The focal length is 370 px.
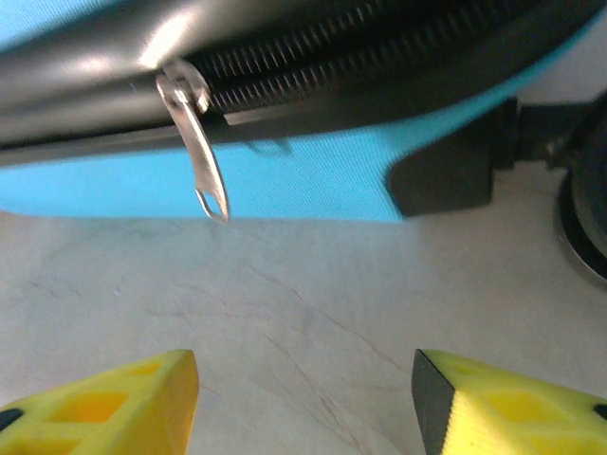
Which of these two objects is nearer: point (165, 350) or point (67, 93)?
point (67, 93)

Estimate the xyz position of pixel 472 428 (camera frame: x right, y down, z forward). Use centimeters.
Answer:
(3.0, 3.4, 6.3)

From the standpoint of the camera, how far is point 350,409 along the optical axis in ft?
0.46

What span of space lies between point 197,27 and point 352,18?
30mm

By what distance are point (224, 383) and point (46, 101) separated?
0.13m

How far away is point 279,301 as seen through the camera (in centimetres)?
17.1

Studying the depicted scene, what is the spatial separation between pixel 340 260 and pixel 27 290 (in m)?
0.24

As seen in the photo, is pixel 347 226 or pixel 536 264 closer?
pixel 536 264

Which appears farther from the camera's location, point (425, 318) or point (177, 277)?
point (177, 277)

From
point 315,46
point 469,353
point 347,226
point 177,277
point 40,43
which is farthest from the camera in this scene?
point 177,277

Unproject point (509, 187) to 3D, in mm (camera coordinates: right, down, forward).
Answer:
(82, -16, 143)

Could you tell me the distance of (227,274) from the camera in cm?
19.0

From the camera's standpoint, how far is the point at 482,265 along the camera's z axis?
0.452 ft

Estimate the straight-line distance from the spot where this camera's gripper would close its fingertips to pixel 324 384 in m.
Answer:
0.06

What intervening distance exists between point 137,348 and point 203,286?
0.167 ft

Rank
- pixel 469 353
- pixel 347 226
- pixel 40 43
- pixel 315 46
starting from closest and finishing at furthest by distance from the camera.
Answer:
pixel 315 46 < pixel 40 43 < pixel 469 353 < pixel 347 226

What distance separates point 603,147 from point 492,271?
5.2cm

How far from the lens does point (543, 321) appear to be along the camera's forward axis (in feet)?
0.41

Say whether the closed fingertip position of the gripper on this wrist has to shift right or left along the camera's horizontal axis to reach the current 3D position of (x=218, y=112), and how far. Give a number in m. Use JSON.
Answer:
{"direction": "left", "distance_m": 0.019}

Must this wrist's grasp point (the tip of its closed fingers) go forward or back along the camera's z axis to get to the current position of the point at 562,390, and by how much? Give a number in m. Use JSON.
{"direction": "back", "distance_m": 0.023}

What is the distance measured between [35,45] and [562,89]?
179mm

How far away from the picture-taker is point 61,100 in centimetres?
9.8

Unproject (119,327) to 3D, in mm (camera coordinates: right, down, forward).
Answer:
(-103, 57, 212)

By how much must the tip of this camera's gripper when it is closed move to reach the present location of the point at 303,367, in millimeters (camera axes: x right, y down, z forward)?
(0, 23, 62)

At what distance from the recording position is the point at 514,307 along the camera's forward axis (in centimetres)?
12.9

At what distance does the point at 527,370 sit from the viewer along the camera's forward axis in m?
0.12

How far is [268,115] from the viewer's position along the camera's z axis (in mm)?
79
